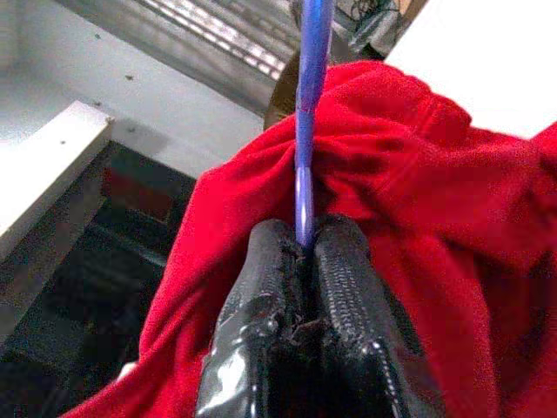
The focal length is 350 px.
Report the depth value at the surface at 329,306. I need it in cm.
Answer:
6.1 cm
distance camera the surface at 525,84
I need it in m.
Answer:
0.254 m
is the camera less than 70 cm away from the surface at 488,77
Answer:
yep
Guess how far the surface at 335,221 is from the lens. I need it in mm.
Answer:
88 mm
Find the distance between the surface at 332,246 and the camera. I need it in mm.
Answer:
77 mm
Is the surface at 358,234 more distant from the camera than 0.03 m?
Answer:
yep
